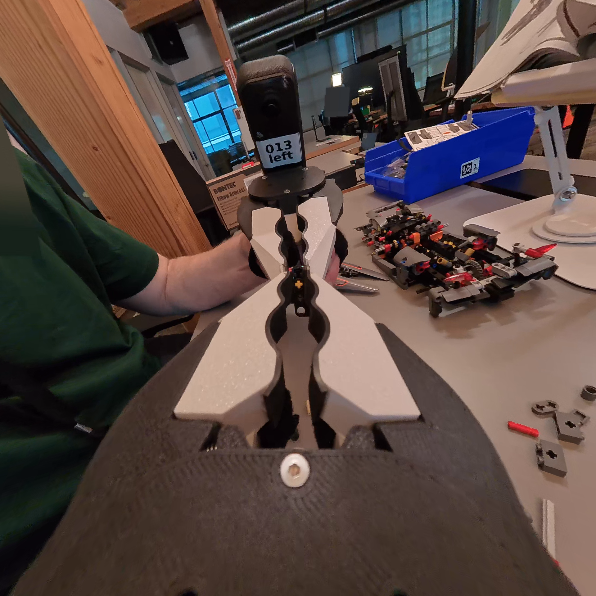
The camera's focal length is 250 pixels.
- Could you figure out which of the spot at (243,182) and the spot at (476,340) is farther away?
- Looks like the spot at (243,182).
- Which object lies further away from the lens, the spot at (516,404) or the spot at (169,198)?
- The spot at (169,198) is deeper.
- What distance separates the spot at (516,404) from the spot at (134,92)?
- roughly 508.4 cm
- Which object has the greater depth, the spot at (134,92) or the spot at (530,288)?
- The spot at (134,92) is the more distant one.
